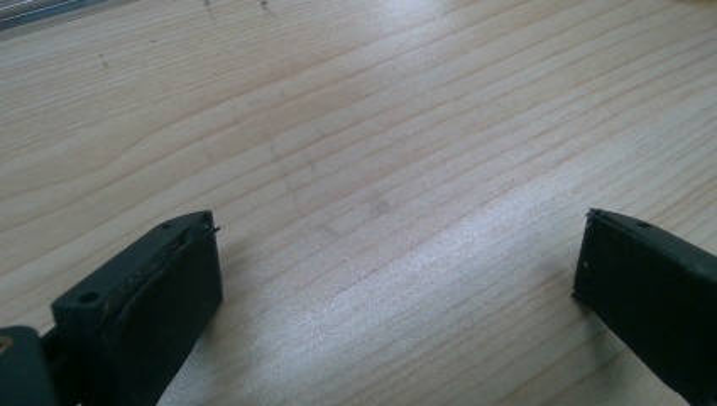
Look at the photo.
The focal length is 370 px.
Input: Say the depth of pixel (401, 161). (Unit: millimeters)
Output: About 115 millimeters
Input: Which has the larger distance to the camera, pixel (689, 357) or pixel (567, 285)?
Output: Pixel (567, 285)
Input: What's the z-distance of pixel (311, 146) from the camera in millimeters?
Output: About 118 millimeters
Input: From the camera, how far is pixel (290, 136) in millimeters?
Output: About 119 millimeters
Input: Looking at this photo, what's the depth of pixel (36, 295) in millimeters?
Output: About 97 millimeters
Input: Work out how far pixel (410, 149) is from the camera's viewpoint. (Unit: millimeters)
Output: About 117 millimeters
